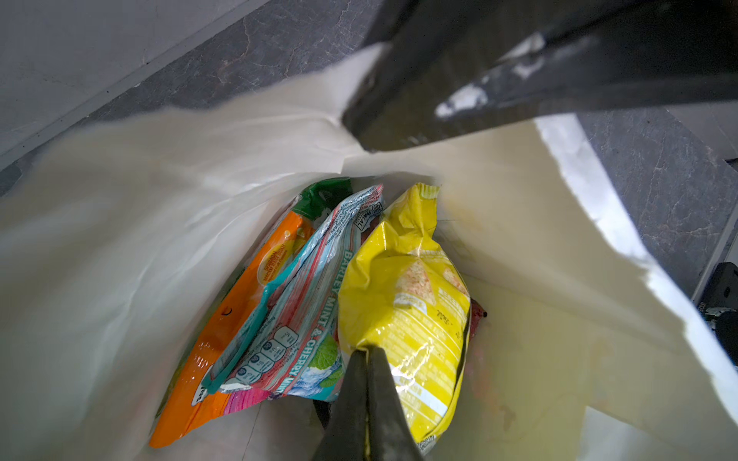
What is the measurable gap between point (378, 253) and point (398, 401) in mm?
67

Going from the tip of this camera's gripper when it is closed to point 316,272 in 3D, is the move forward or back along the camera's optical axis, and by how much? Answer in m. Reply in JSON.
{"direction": "forward", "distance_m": 0.097}

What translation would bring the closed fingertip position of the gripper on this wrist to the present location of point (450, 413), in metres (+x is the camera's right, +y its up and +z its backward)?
(0.034, -0.025, -0.012)

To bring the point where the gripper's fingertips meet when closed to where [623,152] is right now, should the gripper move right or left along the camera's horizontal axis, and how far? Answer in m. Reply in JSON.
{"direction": "right", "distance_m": 0.395}

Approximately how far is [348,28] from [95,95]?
330mm

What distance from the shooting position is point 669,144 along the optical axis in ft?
1.364

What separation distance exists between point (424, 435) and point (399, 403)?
47 millimetres

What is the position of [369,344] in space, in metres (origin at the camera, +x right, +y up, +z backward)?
(0.000, -0.043, -0.095)

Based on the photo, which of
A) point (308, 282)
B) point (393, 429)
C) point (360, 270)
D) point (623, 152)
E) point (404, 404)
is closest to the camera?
point (393, 429)

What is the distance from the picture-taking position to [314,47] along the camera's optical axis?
36.2cm

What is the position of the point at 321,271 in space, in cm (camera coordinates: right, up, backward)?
(-3.5, -3.6, -19.2)

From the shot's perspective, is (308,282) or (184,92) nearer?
(308,282)

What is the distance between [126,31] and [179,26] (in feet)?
0.195

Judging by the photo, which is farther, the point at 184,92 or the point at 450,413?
the point at 184,92

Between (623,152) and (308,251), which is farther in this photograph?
(623,152)

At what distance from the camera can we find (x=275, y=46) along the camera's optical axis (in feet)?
1.162

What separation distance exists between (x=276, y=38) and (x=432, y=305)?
1.300ft

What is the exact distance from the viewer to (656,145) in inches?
16.20

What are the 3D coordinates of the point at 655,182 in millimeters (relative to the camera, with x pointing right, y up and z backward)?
(439, 53, -395)

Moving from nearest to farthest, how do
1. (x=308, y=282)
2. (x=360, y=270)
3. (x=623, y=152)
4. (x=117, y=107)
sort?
(x=360, y=270)
(x=308, y=282)
(x=117, y=107)
(x=623, y=152)

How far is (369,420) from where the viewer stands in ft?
0.225

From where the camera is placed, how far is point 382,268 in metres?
0.122

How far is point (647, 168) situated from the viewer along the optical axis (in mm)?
399

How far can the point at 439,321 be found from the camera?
111 mm

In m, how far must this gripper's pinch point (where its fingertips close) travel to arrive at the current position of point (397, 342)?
0.013

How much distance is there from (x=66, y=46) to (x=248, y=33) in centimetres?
19.1

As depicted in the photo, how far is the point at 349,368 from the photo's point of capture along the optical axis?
0.267 ft
